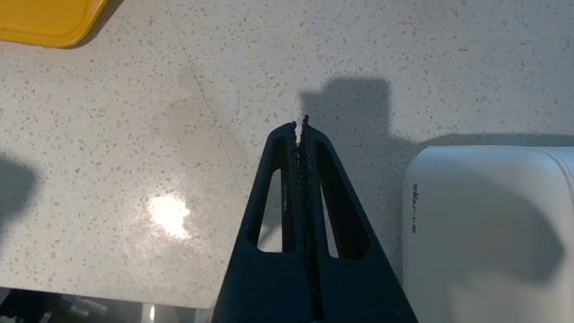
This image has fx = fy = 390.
[request] What is the distance between the camera and point (531,224)?
[reply] 7.2 inches.
[request] what depth is point (346,22) at
[reply] 12.3 inches.
[request] How far away does point (459,302) sit from the point where this was shot?
[reply] 9.0 inches.
[request] Would you say point (539,143) lies more than 5.6 inches from where the camera is? Return a boolean.
[reply] True
[request] Next, the distance between point (442,108) and point (531,224).
[reply] 6.0 inches.
